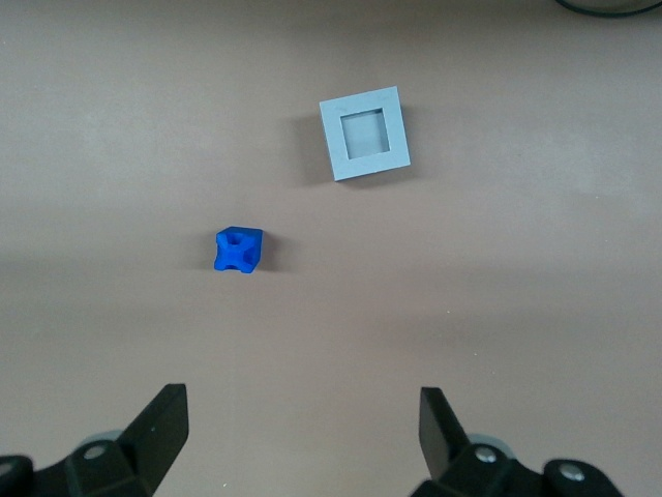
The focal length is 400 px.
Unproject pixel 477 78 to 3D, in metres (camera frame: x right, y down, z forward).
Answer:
(0.190, -0.229, 0.531)

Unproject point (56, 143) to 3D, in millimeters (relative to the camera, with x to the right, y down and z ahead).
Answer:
(-368, -139, 519)

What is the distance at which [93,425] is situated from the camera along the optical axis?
580 mm

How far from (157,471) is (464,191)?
20.28 inches

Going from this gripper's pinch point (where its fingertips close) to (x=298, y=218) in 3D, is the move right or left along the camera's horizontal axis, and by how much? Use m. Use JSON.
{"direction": "left", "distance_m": 0.042}

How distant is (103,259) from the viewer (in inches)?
21.45

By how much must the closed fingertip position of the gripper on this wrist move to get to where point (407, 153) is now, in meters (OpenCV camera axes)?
(0.092, -0.164, 0.308)

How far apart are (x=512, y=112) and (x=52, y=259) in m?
0.661

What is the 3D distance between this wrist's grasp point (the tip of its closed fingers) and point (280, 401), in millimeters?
471

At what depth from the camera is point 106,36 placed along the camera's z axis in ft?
1.649

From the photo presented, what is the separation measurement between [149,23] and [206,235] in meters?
0.279

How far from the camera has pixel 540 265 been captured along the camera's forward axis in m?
0.574

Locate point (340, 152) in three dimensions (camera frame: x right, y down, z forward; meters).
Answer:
(0.006, -0.111, 0.460)

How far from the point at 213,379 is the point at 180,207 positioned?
25.1 centimetres

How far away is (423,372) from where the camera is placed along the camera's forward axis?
0.591m

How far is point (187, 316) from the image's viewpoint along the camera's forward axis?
56.3 centimetres

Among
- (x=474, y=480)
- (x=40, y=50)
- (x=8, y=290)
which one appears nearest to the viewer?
(x=474, y=480)

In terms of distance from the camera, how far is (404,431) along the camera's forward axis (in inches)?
23.77

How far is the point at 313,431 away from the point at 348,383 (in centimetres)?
9.1

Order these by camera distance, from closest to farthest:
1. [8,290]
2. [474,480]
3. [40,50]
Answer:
[474,480] → [40,50] → [8,290]

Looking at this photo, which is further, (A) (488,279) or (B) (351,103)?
(A) (488,279)

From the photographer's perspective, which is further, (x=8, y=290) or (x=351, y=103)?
(x=8, y=290)

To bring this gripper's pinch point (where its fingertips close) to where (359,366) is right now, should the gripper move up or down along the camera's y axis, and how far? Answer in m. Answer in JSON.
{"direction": "down", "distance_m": 0.118}

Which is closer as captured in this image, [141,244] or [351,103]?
[351,103]

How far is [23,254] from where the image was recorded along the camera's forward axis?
539 millimetres

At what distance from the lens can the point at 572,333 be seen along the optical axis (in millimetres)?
592

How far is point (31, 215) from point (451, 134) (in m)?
0.578
